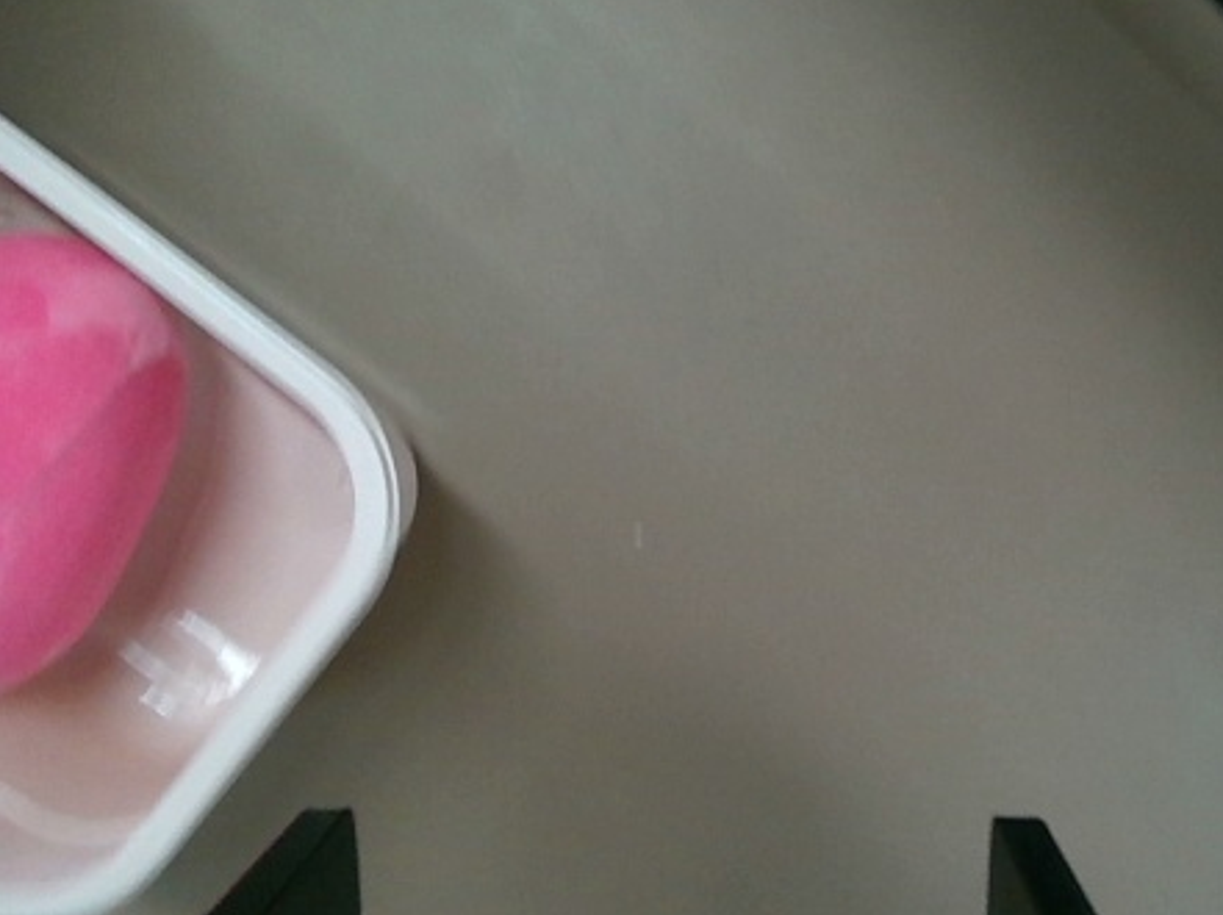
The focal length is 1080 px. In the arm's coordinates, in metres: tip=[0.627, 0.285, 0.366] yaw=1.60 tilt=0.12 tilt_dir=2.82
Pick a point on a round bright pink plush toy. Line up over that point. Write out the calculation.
Round bright pink plush toy: at (23, 367)
Spot straight below the gripper: (697, 574)
Error right in the picture: about -0.269 m
Error up in the picture: about 0.098 m
Picture right, in the arm's axes = (cos(yaw), sin(yaw)) = (cos(1.60), sin(1.60)) = (-0.029, 1.000)
Picture up, in the arm's axes = (-sin(yaw), cos(yaw)) = (-1.000, -0.029)
Move = error right * picture right + error up * picture up = -0.269 * (-0.029, 1.000) + 0.098 * (-1.000, -0.029) = (-0.090, -0.272) m
Goal = tip + move = (0.627, 0.285) + (-0.090, -0.272) = (0.537, 0.013) m
Distance to move = sqrt((-0.090)^2 + (-0.272)^2) = 0.287 m
Lined up to begin with (within 0.02 m)? 0.287 >= 0.02, so no
